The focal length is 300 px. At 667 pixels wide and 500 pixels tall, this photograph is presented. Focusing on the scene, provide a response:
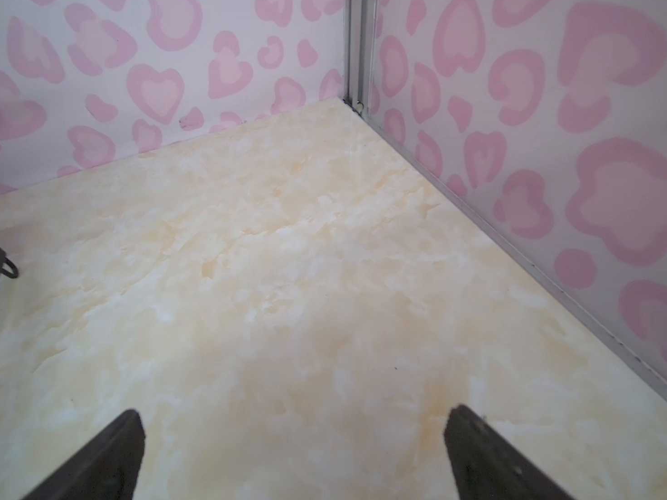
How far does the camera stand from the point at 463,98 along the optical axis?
0.354 m

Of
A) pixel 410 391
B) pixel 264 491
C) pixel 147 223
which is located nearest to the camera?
pixel 264 491

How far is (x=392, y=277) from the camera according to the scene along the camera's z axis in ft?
0.856

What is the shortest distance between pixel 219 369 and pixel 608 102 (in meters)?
0.327

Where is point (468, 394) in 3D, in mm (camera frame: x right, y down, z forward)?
(82, 85, 203)

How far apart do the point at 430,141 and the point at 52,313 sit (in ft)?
1.478

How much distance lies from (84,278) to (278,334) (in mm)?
198

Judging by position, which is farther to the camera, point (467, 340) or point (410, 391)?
point (467, 340)

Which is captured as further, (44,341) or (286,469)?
(44,341)

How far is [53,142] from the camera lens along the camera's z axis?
36.8 cm

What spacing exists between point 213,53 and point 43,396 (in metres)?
0.409

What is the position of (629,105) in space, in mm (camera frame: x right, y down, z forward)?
(195, -91, 236)

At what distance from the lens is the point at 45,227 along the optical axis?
30.2cm

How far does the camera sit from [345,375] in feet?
0.685

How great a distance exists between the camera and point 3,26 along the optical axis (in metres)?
0.288

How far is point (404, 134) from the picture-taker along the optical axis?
462 mm

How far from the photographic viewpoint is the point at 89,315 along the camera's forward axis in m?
0.232

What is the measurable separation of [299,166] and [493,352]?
0.260 m

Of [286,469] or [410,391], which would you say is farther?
[410,391]

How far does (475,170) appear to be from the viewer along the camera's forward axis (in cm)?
36.6

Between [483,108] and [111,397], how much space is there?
0.408m

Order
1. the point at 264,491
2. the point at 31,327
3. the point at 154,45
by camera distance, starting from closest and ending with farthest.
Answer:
the point at 264,491, the point at 31,327, the point at 154,45

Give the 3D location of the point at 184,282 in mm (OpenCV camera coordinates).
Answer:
(-133, 27, 254)
